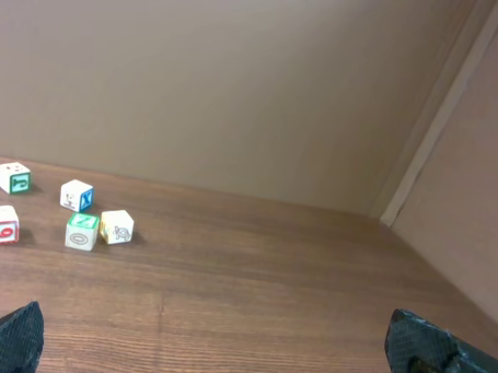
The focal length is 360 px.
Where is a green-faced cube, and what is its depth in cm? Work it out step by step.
Position in the image: (83, 223)
Edges: (78, 248), (85, 215)
Apparent span = sqrt((85 - 78)^2 + (248 - 215)^2) = 34 px
True span ≈ 3.9 cm
Distance from the camera = focal length * true span / apparent span = 360 * 3.9 / 34 = 41.3 cm
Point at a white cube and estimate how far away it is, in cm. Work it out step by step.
Position in the image: (117, 222)
Edges: (117, 211), (117, 243)
Apparent span = 243 - 211 = 32 px
True span ≈ 3.9 cm
Distance from the camera = focal length * true span / apparent span = 360 * 3.9 / 32 = 43.9 cm
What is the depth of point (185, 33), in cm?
53.9
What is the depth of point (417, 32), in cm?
59.5
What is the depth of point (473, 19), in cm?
59.7
